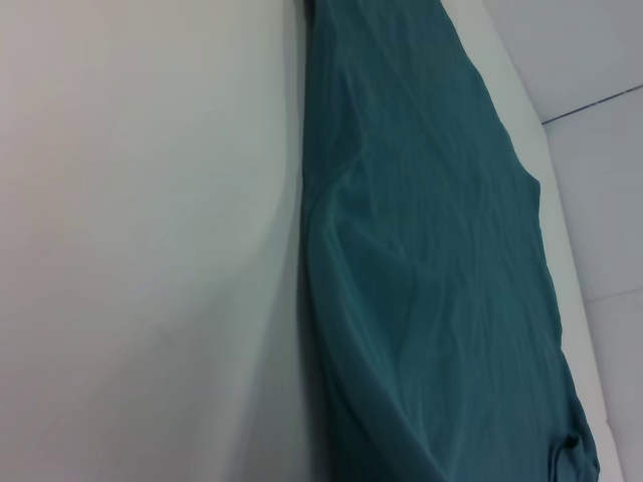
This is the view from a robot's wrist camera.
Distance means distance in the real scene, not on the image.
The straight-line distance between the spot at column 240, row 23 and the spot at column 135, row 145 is 11.2 centimetres.
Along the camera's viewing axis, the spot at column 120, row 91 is 20.1 centimetres out.
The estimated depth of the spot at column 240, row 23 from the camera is 28.4 centimetres.
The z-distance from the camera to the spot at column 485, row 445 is 38.8 centimetres.
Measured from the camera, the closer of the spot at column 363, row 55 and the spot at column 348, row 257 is the spot at column 348, row 257.
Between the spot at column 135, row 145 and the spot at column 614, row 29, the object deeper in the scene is the spot at column 614, row 29.
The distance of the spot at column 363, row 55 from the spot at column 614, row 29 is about 76.6 centimetres.
